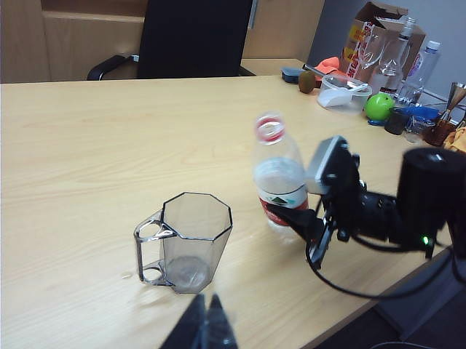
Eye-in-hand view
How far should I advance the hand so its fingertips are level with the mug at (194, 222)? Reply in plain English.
The remaining forward travel before the fingers are even with the mug at (194, 222) is 261 millimeters.

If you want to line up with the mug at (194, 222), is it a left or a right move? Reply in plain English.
With the gripper as reference, the mug at (194, 222) sits to the left.

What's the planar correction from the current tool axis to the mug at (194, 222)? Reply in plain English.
To center the mug at (194, 222) on the tool axis, the gripper moves 48 millimeters left and 167 millimeters down.

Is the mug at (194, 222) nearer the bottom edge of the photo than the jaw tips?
No.

